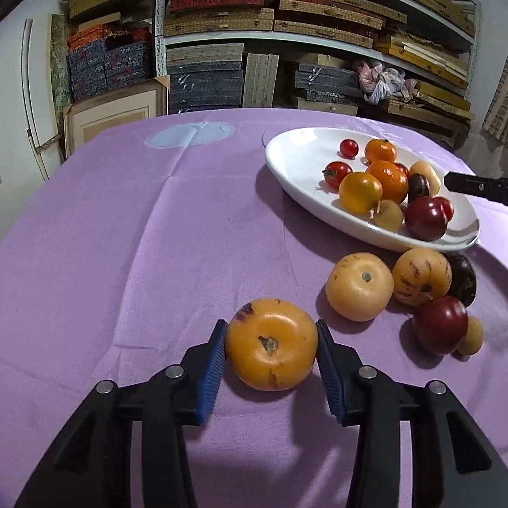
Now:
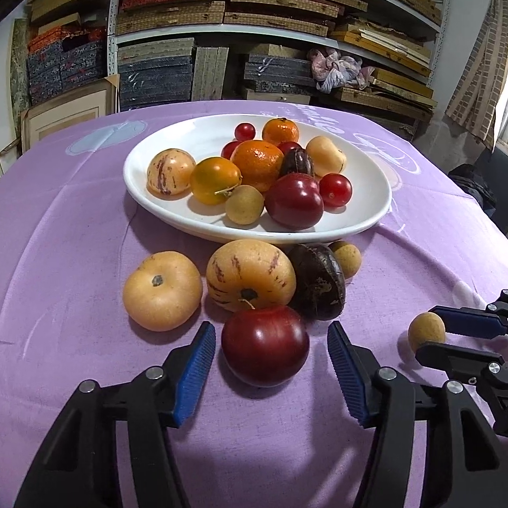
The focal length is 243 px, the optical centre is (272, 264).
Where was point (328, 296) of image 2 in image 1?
[469, 290]
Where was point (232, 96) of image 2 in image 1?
[282, 103]
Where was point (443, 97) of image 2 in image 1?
[479, 110]
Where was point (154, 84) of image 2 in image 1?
[205, 88]
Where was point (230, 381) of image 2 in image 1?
[412, 357]
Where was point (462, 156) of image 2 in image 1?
[498, 170]
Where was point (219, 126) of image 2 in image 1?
[326, 139]
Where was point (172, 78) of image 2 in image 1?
[224, 82]
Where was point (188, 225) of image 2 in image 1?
[377, 232]
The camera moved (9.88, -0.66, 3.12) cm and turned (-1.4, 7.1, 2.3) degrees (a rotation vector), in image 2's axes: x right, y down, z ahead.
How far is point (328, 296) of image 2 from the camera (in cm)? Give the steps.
Match in image 1: (469, 290)
Lens distortion: too large to triangulate
Estimated depth ≈ 12.0 cm
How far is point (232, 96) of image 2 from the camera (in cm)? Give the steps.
Match in image 1: (282, 103)
Lens distortion: too large to triangulate
Estimated depth ≈ 111.7 cm
